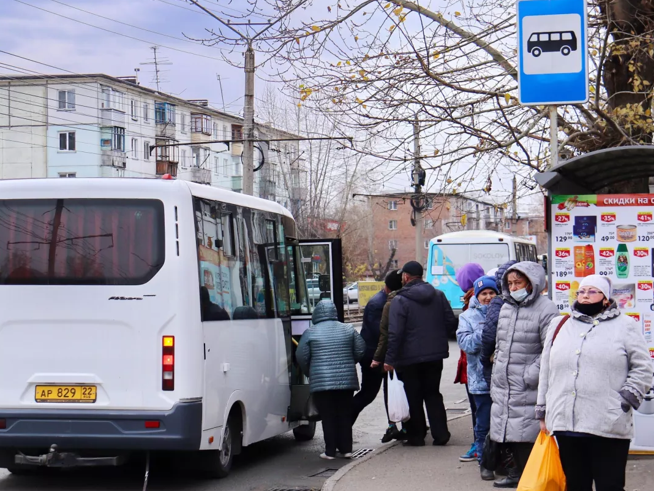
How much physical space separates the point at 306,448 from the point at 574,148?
196 inches

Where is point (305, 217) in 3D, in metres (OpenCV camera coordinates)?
(-1.08, -1.41, 52.09)

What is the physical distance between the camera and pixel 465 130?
12421mm

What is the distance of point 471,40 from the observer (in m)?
11.8

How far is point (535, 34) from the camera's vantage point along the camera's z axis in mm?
8177

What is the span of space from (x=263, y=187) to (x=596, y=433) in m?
55.8

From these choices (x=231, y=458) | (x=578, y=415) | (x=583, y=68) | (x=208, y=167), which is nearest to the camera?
(x=578, y=415)

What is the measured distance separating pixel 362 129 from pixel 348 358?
3314 mm

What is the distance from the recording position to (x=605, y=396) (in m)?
5.51

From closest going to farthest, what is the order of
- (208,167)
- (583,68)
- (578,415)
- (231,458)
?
1. (578,415)
2. (583,68)
3. (231,458)
4. (208,167)

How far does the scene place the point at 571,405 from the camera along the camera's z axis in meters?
5.58

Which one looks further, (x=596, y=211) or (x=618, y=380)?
(x=596, y=211)

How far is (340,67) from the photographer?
39.8ft

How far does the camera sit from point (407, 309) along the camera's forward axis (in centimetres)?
1026

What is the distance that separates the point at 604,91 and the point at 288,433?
20.7 feet

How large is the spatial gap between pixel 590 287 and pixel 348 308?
49046mm

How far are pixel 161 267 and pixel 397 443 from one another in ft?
12.2

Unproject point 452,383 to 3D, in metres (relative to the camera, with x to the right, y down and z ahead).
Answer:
(2.38, 2.61, 19.61)

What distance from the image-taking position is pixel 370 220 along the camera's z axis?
78.7 metres

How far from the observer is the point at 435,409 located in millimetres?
10575

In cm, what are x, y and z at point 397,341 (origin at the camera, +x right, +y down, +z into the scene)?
(70, 95, 1027)

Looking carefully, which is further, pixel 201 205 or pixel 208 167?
pixel 208 167

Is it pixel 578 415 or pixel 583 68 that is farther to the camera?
pixel 583 68
